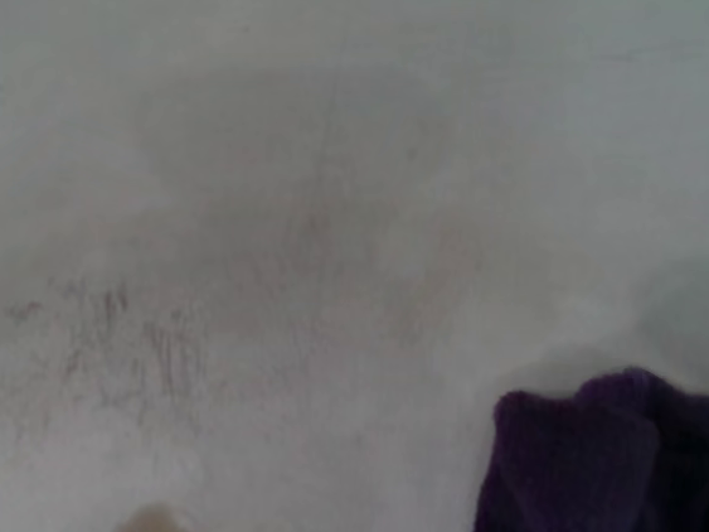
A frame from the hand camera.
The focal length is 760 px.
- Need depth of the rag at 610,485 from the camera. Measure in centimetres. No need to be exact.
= 20
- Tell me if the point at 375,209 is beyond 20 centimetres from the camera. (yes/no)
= yes
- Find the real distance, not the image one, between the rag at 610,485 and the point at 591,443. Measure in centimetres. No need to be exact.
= 1
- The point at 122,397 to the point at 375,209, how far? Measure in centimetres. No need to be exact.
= 10
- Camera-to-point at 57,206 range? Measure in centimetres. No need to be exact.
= 27
